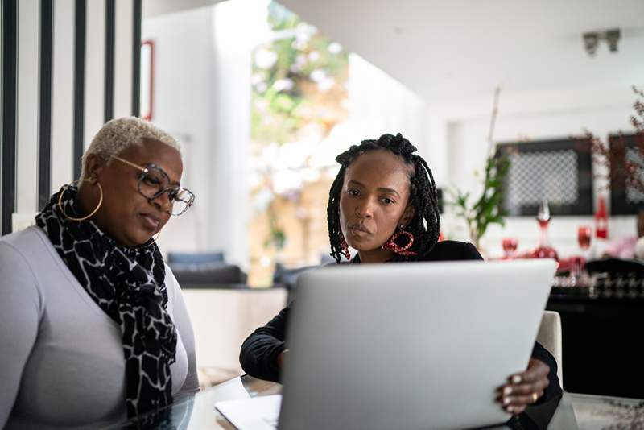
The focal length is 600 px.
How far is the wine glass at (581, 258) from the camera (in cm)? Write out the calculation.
Edge pixels: (584, 225), (578, 284)
Actual span ≈ 29.3 cm
Apparent span = √((584 − 578)² + (284 − 225)²) = 59 px
Distance = focal length × actual span / apparent span = 600 × 29.3 / 59 = 298.0 cm
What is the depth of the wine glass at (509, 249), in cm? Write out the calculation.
Edge pixels: (509, 237), (509, 258)
Actual span ≈ 11.0 cm
Apparent span = 258 − 237 = 21 px
Distance = focal length × actual span / apparent span = 600 × 11.0 / 21 = 314.3 cm
